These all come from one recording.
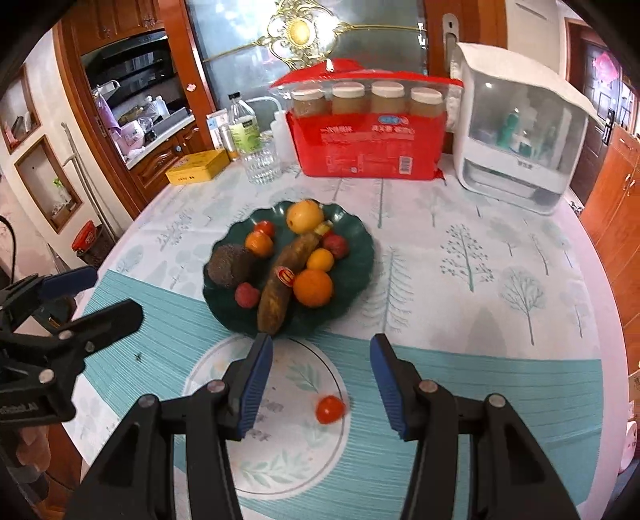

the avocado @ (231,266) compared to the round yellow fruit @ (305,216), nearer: the avocado
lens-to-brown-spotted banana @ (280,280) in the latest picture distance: 28.2 centimeters
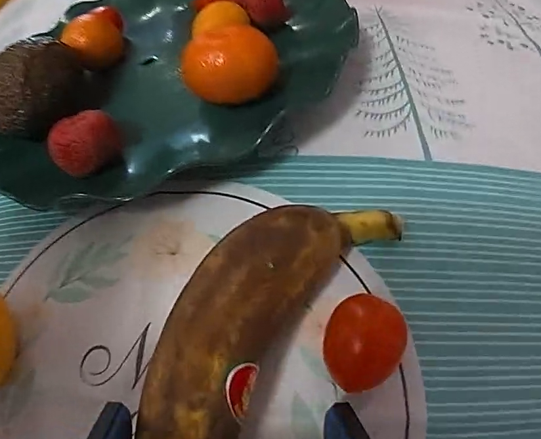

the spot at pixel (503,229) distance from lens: 15.2 centimeters
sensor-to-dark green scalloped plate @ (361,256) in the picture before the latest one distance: 31.6 centimeters
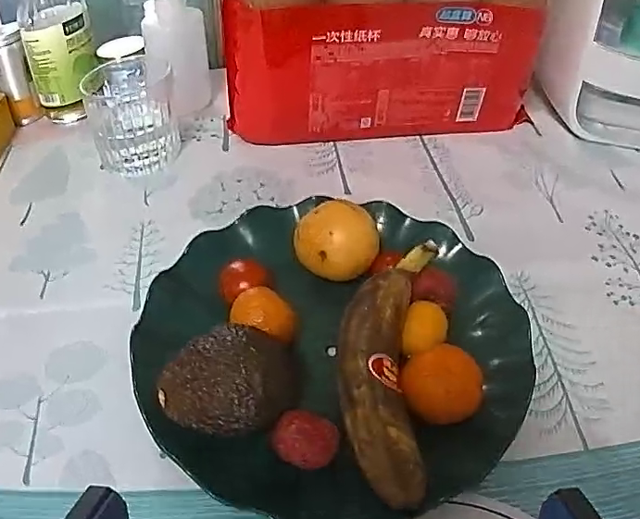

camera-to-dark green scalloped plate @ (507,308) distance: 34.9 centimeters
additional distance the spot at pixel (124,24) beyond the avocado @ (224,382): 32.7 centimeters
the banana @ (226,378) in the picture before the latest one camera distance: 10.3 centimeters
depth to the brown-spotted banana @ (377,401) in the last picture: 28.2 centimeters
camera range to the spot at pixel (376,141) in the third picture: 52.4 centimeters
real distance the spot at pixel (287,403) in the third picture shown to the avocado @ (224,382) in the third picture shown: 4.0 centimeters
